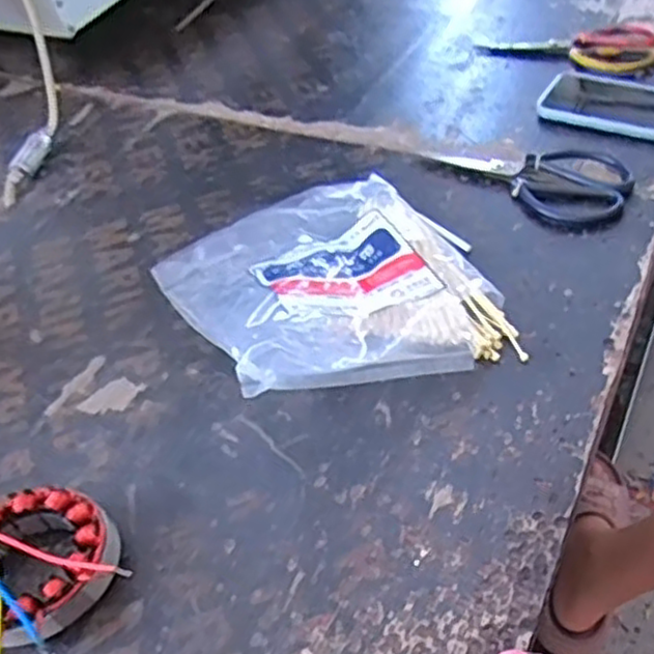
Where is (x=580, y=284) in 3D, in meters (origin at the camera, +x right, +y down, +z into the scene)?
(0.195, -0.032, 0.532)

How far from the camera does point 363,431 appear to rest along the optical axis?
1.575 ft

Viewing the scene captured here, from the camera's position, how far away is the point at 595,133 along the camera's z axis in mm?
666

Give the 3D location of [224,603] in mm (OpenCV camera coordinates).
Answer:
(-54, 156, 413)

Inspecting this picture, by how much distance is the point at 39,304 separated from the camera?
0.642 metres

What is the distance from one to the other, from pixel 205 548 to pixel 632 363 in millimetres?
726

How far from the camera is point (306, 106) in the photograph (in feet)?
2.606

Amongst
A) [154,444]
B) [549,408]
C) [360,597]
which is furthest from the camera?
[154,444]

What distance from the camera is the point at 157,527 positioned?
462mm

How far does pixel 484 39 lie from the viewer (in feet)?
2.804

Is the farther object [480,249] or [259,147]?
[259,147]

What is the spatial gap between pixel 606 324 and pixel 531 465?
13.5 centimetres

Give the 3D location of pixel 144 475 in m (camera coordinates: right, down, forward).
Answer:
(-0.109, 0.098, 0.493)

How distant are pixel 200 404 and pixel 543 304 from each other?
25.5 centimetres

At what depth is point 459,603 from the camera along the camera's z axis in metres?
0.378

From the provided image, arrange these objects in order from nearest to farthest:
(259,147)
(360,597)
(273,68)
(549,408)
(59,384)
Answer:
1. (360,597)
2. (549,408)
3. (59,384)
4. (259,147)
5. (273,68)

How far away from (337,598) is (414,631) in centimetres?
4.9

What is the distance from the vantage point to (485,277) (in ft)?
1.783

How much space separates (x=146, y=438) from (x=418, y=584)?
0.710 ft

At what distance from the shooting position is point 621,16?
0.832m

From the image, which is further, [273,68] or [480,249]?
[273,68]

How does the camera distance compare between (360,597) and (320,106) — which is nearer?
(360,597)

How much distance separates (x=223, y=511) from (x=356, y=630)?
0.387 feet
